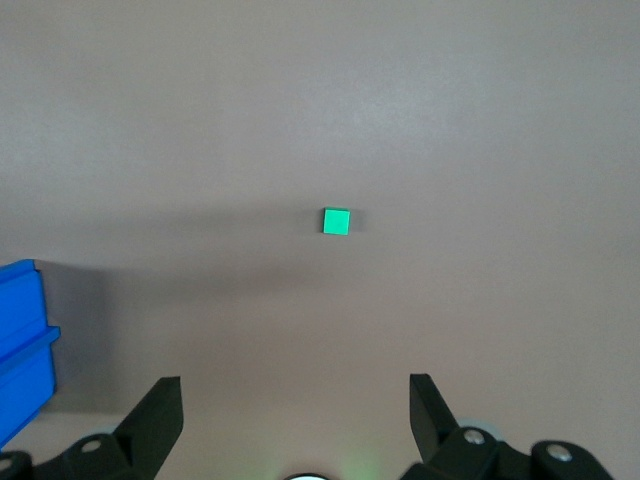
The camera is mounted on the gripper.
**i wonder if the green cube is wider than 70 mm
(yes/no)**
No.

